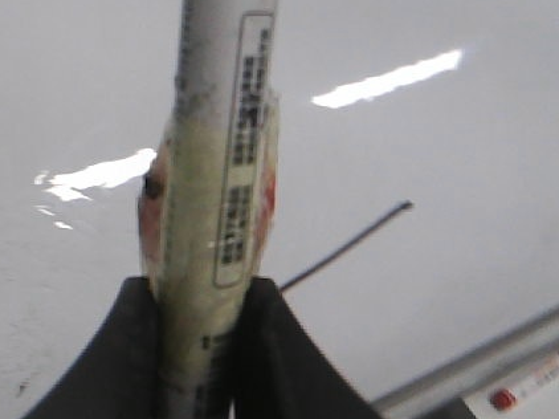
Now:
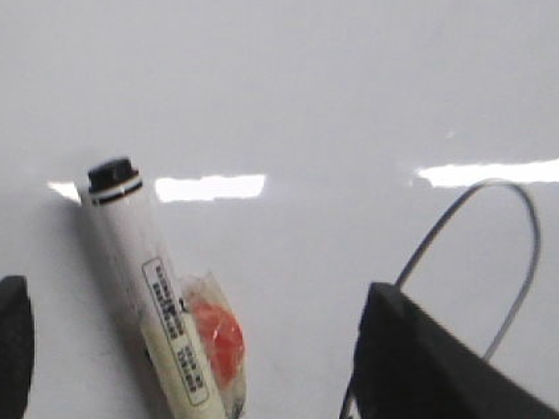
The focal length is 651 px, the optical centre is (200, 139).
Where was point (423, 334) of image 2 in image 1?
on the gripper
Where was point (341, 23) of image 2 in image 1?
out of view
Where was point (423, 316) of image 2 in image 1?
on the gripper
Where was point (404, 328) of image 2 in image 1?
on the gripper
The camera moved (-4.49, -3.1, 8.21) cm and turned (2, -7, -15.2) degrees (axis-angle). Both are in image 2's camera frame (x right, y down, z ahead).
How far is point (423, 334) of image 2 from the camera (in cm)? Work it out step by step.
In image 1: it moves with the camera, so can't triangulate
Depth ≈ 9.4 cm
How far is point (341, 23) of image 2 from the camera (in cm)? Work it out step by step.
In image 1: out of view, so can't triangulate
Depth ≈ 20.9 cm
